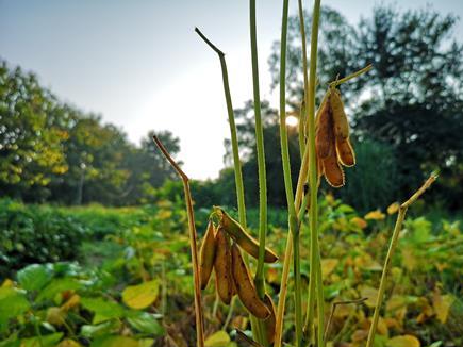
Edge to edge, the pod cluster seen at (x=234, y=267) spans 5 cm.
The estimated width of the brown soybean pod seen at (x=247, y=286) is 1 cm.
The physical length of the thin stalk seen at (x=233, y=157) comes to roughly 18 cm.
